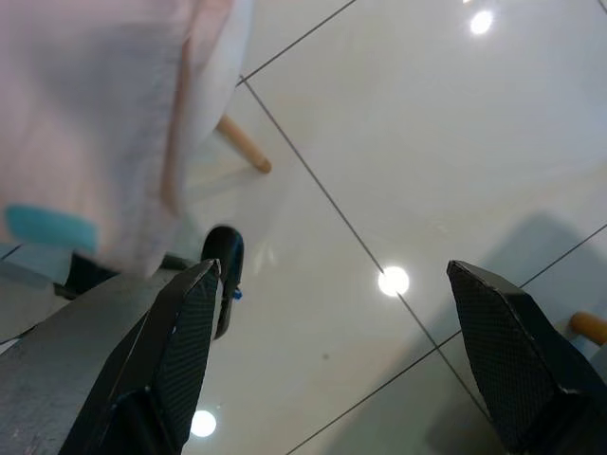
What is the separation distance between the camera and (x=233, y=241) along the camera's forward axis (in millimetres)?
612

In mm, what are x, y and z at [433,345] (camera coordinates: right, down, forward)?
(216, 204, 634)

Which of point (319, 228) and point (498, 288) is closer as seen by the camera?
point (498, 288)

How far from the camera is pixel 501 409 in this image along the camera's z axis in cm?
8.4

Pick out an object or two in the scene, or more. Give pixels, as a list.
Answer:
- wooden chair leg [244,147]
- glossy floor tiles [399,141]

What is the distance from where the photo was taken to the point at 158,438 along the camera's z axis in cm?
7.2

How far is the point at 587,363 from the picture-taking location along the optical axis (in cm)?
7.2

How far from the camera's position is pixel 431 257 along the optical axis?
0.63 meters

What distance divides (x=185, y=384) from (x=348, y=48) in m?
0.65

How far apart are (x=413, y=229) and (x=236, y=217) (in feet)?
0.95

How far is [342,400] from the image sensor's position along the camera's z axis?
0.63 m

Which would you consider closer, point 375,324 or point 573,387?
point 573,387

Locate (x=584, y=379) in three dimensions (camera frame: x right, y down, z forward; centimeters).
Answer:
(5.0, 2.8, 6.7)

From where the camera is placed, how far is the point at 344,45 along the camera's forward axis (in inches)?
25.00

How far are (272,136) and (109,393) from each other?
593 mm

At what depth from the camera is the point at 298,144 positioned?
63.2cm

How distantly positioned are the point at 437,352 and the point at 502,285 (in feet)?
1.99

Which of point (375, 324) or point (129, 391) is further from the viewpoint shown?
point (375, 324)
